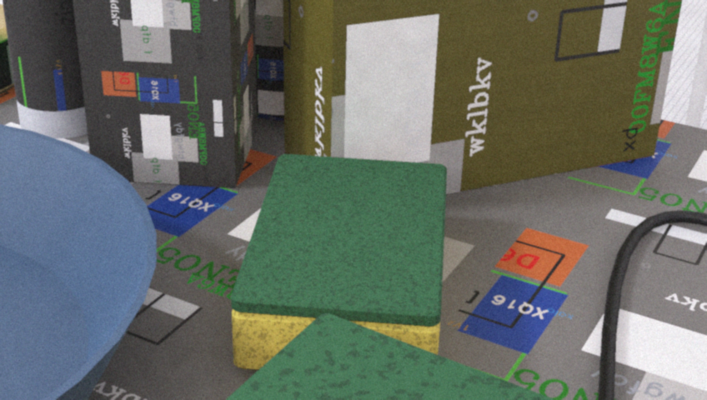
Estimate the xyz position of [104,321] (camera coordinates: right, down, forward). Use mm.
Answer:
(-88, 43, 380)

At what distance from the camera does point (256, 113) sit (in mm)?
547

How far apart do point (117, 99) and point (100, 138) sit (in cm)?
2.2

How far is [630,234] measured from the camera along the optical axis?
1.514 ft

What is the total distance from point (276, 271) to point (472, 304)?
8.5 cm

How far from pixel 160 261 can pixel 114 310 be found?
0.236ft

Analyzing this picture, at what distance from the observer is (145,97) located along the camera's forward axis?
47.9 centimetres

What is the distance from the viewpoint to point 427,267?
387 millimetres

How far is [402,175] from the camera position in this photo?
17.65 inches

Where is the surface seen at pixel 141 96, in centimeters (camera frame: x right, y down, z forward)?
(-9.5, -4.6, 47.9)

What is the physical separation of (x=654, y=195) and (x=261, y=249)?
20.6 cm

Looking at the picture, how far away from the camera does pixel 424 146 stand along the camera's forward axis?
480 millimetres

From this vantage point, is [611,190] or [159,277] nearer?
[159,277]

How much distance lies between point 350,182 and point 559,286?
95 mm

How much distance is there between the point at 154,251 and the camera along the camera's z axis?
36.7 centimetres

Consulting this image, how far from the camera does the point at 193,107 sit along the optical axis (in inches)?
18.89

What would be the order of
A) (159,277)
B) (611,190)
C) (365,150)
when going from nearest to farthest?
(159,277)
(365,150)
(611,190)

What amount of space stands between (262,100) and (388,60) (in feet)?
0.392

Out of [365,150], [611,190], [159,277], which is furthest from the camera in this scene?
[611,190]

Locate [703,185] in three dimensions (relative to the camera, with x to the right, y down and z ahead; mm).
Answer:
(167, -7, 513)

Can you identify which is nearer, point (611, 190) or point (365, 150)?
point (365, 150)

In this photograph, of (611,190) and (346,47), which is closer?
(346,47)

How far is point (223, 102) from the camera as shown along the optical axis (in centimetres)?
47.7
